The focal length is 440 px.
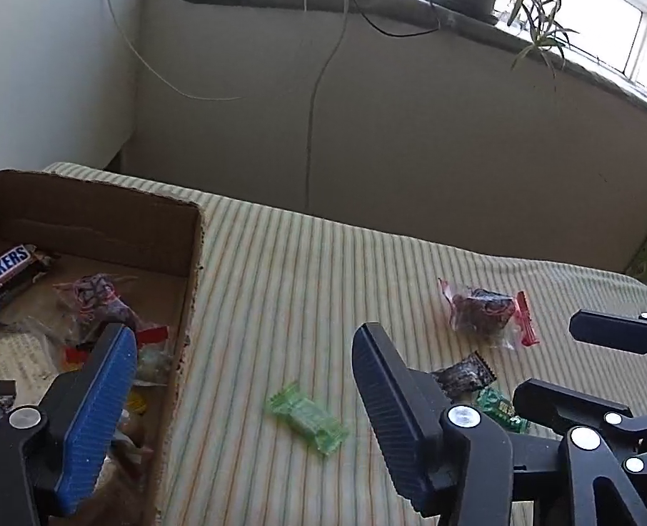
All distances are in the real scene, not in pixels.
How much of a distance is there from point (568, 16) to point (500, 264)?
4.695ft

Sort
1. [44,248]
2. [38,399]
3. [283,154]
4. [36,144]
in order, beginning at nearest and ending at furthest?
[38,399], [44,248], [36,144], [283,154]

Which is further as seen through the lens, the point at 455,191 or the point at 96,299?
the point at 455,191

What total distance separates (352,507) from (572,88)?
0.76m

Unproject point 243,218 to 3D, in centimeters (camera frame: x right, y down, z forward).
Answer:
(-6.7, -3.7, 36.5)

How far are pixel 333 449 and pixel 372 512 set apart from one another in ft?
0.14

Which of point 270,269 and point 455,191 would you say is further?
point 455,191

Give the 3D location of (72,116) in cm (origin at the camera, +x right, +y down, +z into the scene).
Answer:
(-29.1, -17.0, 43.3)

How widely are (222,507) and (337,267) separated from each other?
20.7cm

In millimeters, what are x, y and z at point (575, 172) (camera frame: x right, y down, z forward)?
(510, -160, 758)

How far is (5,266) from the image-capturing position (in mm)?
218

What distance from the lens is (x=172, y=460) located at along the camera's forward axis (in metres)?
0.20

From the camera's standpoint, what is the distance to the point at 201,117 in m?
0.67

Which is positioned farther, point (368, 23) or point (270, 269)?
point (368, 23)

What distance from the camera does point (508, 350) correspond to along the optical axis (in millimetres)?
329

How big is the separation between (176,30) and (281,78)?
18.1cm

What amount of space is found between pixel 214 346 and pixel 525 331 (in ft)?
0.77

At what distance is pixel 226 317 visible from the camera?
0.930 ft

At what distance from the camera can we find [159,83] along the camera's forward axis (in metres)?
0.63

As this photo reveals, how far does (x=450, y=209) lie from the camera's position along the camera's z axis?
30.92 inches

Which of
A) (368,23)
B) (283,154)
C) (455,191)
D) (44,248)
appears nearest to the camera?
(44,248)

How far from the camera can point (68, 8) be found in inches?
13.42

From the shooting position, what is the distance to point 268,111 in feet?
2.17
